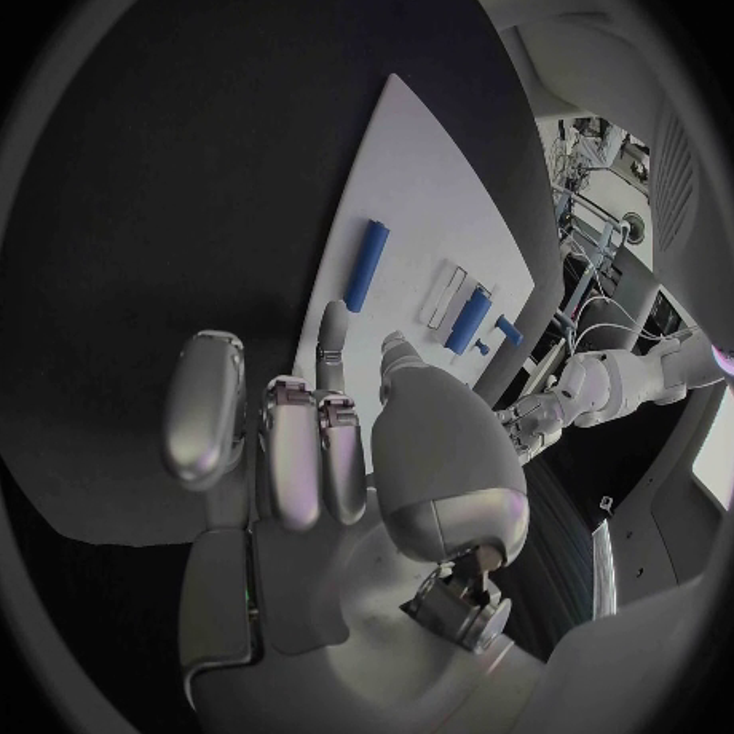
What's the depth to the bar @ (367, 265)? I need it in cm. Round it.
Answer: 13 cm, roughly.
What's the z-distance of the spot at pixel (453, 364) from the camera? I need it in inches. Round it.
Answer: I'd say 12 in.
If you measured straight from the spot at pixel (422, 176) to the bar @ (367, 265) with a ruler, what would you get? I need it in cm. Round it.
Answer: That's roughly 7 cm.
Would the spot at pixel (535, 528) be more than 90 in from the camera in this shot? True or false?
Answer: false
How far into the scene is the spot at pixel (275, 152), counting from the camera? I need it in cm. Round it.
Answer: About 8 cm.
